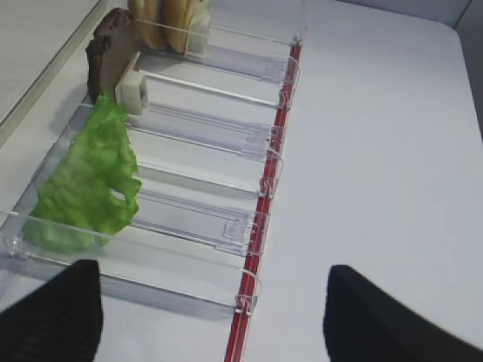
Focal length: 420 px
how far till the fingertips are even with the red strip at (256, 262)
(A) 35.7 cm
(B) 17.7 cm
B
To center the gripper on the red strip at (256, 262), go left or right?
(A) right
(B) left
A
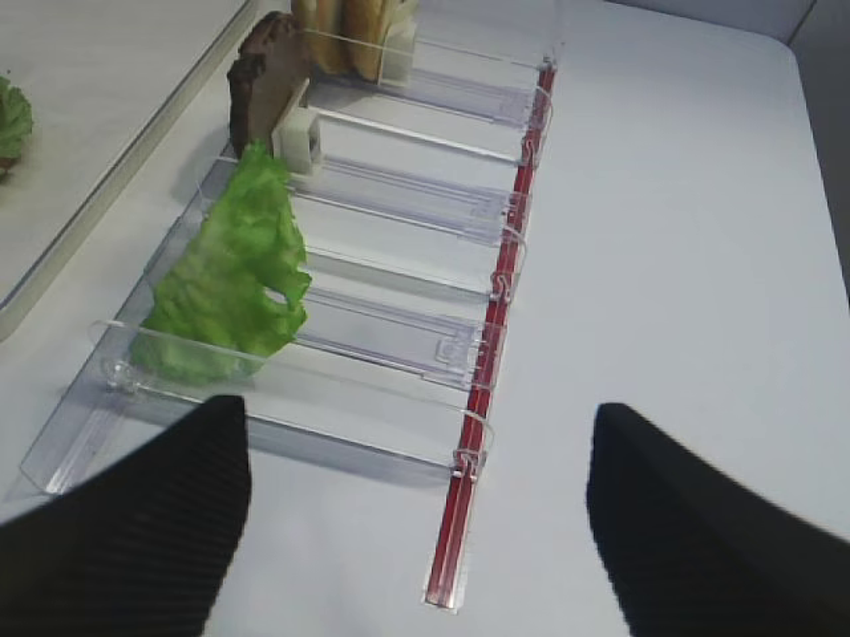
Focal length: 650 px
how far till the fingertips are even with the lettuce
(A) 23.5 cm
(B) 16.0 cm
B
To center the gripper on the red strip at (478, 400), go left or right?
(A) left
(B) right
B
